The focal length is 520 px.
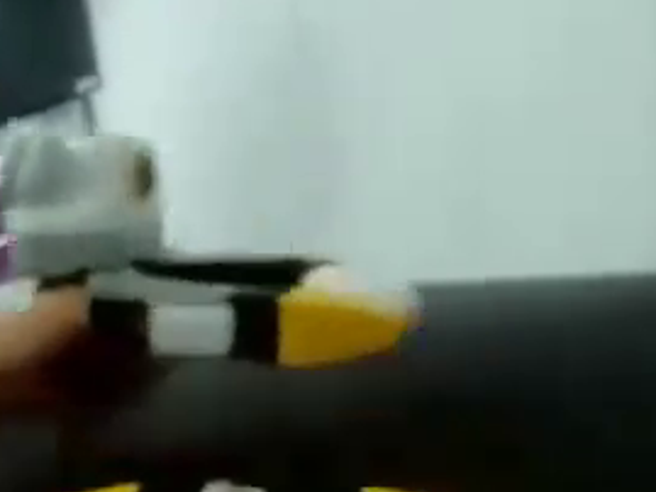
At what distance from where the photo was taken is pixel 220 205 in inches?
48.32

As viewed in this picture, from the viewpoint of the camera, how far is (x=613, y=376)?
26.0 cm

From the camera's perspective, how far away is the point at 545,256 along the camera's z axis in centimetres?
60.1

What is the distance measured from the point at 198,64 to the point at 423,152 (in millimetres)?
683

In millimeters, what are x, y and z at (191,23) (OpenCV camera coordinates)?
(-315, -543, 1136)

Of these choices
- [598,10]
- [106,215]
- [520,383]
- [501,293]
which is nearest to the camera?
[106,215]

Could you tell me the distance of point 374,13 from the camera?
28.56 inches

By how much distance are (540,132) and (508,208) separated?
0.360 feet

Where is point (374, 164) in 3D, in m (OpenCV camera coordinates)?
(0.074, -0.127, 0.800)

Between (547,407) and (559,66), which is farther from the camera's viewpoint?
(559,66)

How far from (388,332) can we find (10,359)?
179mm

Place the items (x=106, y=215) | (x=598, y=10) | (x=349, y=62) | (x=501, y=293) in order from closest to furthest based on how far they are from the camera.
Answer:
(x=106, y=215) → (x=598, y=10) → (x=501, y=293) → (x=349, y=62)

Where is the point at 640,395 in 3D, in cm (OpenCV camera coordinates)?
(16.4, 7.4, 22.4)

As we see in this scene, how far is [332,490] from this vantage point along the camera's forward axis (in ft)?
0.722

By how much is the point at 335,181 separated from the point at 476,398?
628mm

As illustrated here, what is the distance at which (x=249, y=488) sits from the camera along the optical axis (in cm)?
21.8

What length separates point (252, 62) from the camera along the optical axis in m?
0.987

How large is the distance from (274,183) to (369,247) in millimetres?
270

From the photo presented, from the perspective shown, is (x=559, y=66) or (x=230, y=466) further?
(x=559, y=66)

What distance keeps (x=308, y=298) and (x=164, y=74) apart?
4.207 feet

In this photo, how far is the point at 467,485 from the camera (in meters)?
0.196

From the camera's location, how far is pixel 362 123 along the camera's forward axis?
31.67 inches

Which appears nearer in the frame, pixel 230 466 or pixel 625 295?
pixel 230 466
